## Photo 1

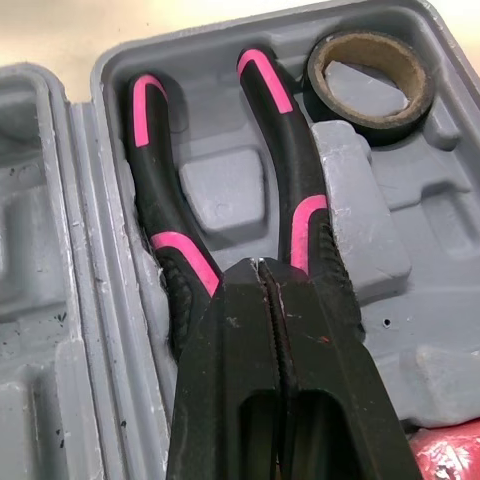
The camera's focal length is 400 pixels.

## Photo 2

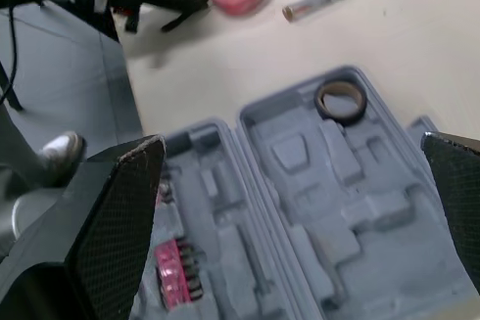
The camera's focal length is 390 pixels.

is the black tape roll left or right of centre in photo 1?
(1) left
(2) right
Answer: (2)
